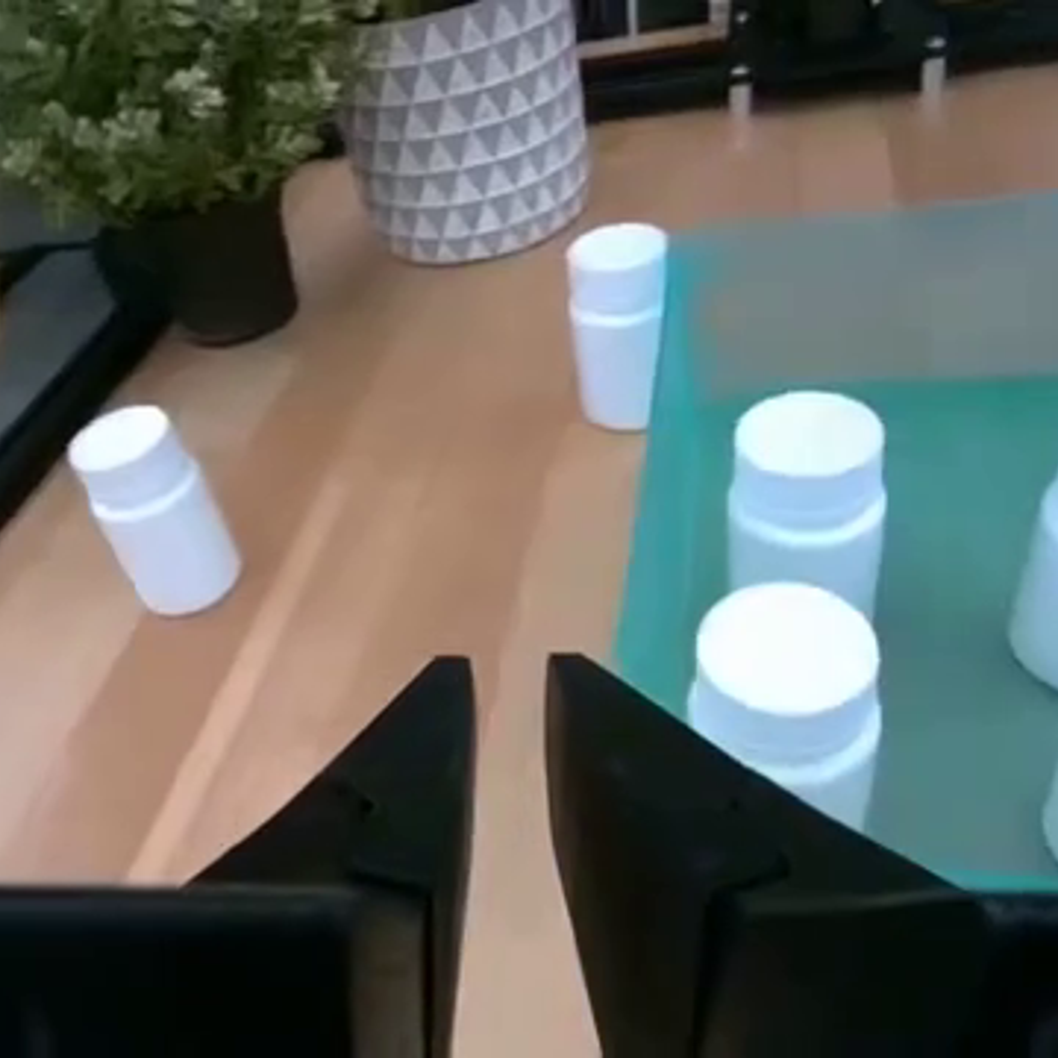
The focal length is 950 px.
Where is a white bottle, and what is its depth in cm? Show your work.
Position in the image: (148, 489)
Endpoints: (105, 416), (209, 604)
Size in the image = sqrt((209 - 105)**2 + (604 - 416)**2) = 215 px
Physical size ~ 7.7 cm
Distance = focal length * physical size / size in the image = 950 * 7.7 / 215 = 34.0 cm
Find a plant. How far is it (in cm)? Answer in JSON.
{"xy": [148, 104], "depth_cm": 39.0}
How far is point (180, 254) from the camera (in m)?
0.469
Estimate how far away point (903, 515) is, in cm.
31.5
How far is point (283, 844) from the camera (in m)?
0.064
